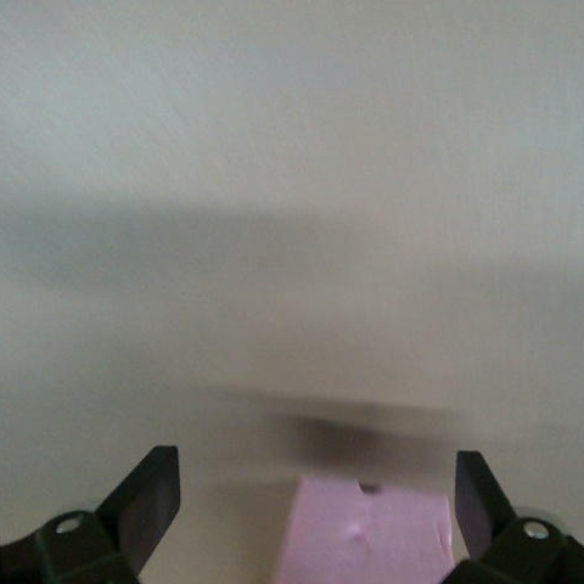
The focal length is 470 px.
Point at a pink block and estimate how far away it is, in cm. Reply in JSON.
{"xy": [351, 535], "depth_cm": 16.5}
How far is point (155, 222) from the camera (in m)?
0.180
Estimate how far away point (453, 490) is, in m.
0.193
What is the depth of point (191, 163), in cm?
17.5
